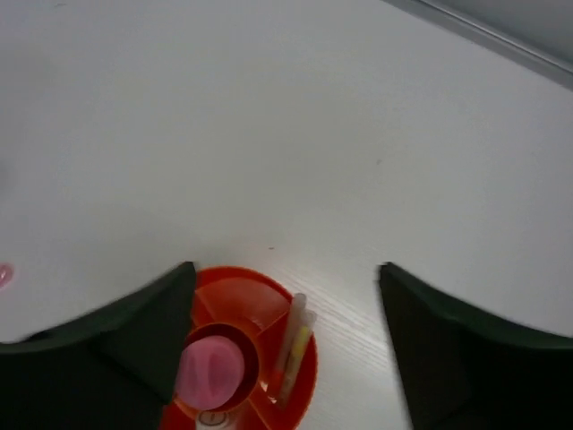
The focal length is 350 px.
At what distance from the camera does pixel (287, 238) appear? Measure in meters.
0.395 m.
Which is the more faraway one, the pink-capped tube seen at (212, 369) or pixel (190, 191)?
Pixel (190, 191).
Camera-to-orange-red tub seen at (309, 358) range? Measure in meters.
0.283 m.
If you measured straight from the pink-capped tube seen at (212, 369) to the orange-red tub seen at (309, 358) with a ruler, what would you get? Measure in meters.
0.097 m.
